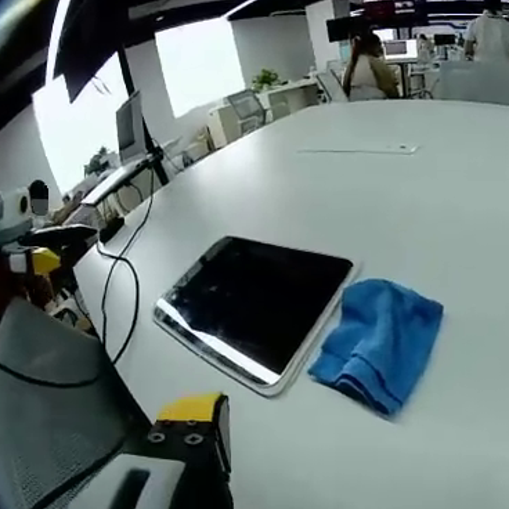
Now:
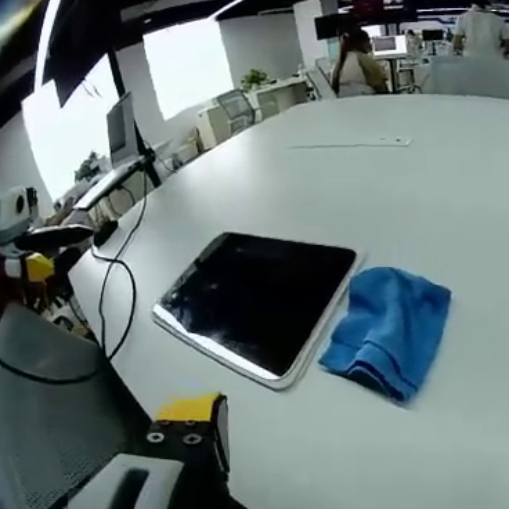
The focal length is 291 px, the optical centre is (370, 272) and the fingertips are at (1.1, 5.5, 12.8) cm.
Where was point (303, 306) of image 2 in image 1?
[301, 310]
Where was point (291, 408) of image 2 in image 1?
[282, 415]
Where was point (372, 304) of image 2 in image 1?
[364, 316]
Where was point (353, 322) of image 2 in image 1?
[344, 333]
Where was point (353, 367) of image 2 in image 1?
[340, 379]
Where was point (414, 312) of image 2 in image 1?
[404, 325]
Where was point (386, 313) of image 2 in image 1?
[377, 323]
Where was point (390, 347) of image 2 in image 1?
[377, 362]
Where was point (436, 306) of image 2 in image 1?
[427, 319]
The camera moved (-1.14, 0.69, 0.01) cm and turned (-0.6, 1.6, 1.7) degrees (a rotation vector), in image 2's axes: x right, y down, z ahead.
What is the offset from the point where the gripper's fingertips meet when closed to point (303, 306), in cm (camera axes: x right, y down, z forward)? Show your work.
Same point in image 1: (301, 310)
Lens distortion: too large to triangulate
Estimated depth ≈ 25.3 cm
Right of the camera ≈ -6.0 cm
Down from the camera ≈ 3.0 cm
From the fingertips = (right, down, depth) − fingertips = (-6.0, 3.0, 25.3) − (1.1, 5.5, 12.8) = (-7.1, -2.5, 12.5) cm
Would closing now pinch that exact spot? no
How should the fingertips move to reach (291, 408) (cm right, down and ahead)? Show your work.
Same point in image 1: (282, 415)
Lens distortion: too large to triangulate
Estimated depth ≈ 18.9 cm
Right of the camera ≈ -5.8 cm
Down from the camera ≈ 9.9 cm
From the fingertips = (right, down, depth) − fingertips = (-5.8, 9.9, 18.9) − (1.1, 5.5, 12.8) = (-6.9, 4.4, 6.1) cm
Would closing now pinch that exact spot? no
